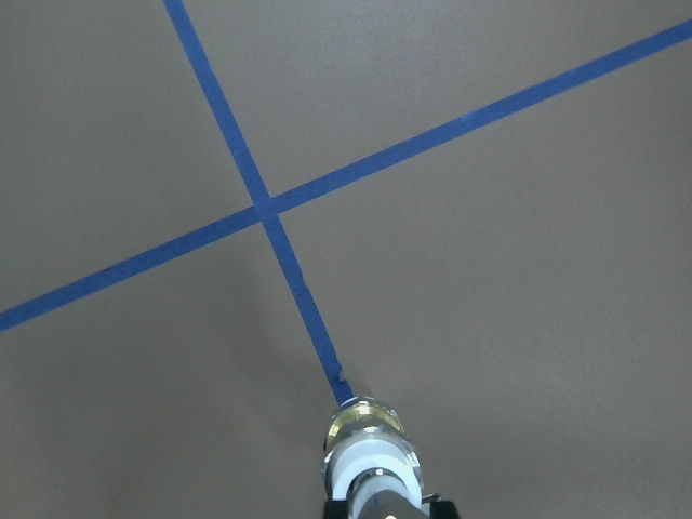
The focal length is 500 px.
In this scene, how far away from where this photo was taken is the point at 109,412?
0.28 meters

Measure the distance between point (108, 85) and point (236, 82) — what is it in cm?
7.2

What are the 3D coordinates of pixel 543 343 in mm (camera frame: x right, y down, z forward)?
(111, 48, 280)

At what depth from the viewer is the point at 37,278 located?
0.28m

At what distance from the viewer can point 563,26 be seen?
11.23 inches

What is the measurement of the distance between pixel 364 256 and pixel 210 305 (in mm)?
91

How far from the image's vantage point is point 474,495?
27.7 centimetres

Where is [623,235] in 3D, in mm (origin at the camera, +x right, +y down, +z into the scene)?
(157, -13, 282)

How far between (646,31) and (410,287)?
0.656ft

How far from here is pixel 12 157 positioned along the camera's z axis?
0.28 m

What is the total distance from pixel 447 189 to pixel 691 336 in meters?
0.16

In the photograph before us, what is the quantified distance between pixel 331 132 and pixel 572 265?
15.5 cm

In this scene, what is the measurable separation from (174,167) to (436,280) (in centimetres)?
16.1

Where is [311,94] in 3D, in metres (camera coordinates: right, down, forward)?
(-0.019, -0.093, 0.283)

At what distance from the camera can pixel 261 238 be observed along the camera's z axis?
28.1 cm

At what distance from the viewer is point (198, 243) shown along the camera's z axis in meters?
0.28

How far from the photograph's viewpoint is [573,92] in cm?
28.4

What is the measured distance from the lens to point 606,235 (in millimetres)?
282
